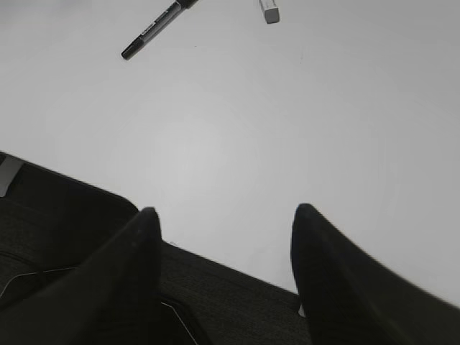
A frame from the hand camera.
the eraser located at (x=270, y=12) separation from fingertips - 341 millimetres
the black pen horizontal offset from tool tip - 100 millimetres left
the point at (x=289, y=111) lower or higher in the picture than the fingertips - higher
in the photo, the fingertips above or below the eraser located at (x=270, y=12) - below
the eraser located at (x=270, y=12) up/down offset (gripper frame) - 59 millimetres up
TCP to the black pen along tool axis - 302 millimetres
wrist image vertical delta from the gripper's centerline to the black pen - 22 millimetres up
